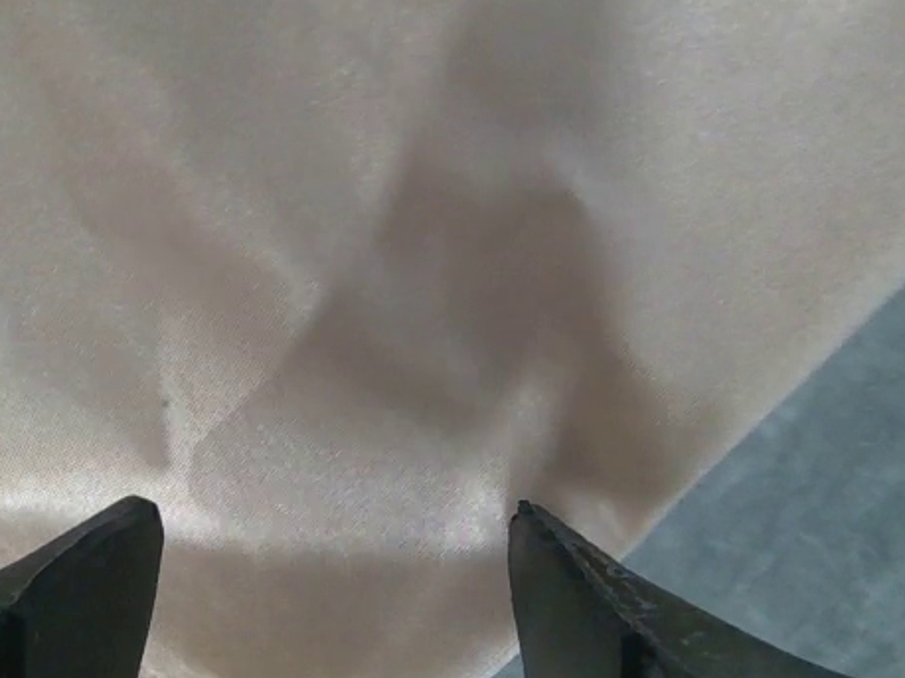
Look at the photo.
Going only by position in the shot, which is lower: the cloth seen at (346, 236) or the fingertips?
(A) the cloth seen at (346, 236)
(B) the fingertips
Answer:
B
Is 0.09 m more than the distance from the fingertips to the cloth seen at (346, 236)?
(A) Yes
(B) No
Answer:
A
